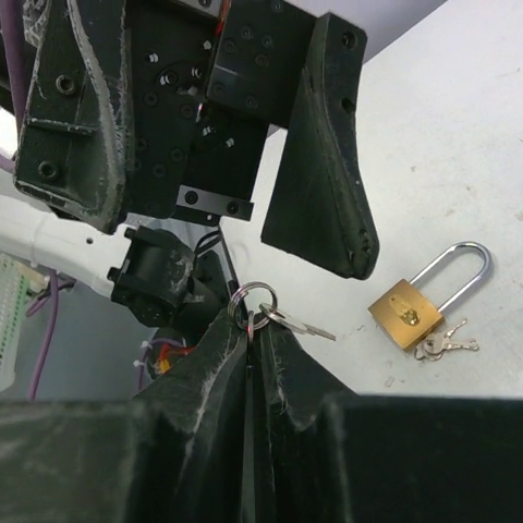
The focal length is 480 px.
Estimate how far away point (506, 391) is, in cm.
36.0
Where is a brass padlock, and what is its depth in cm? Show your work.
Position in the image: (405, 313)
Edge pixels: (387, 331), (483, 246)
Apparent size = sqrt((483 - 387)^2 + (331 - 246)^2) = 128 px
Actual size: about 11.7 cm
Depth = focal length * actual size / apparent size = 480 * 11.7 / 128 = 43.9 cm
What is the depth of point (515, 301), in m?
0.390
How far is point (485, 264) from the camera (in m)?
0.416
